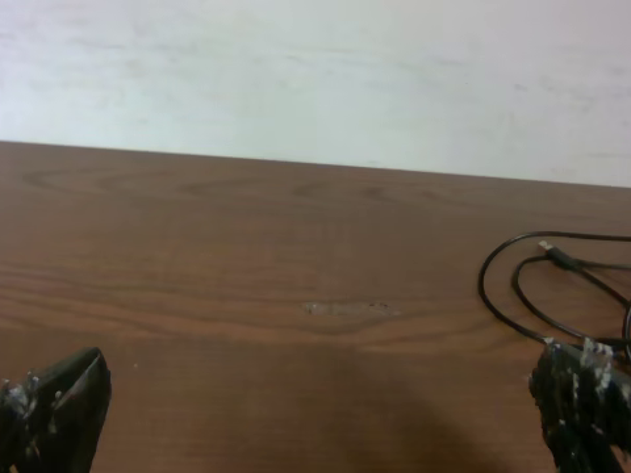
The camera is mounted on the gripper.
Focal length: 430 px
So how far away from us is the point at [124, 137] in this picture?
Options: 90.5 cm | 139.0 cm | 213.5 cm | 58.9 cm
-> 58.9 cm
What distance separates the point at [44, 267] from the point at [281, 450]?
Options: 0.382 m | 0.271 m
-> 0.271 m
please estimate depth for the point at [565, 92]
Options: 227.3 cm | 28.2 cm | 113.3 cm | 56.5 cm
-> 56.5 cm
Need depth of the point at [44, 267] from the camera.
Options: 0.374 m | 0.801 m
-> 0.374 m
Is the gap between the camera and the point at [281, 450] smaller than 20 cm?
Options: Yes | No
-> No
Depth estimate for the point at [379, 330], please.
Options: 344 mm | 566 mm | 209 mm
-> 344 mm
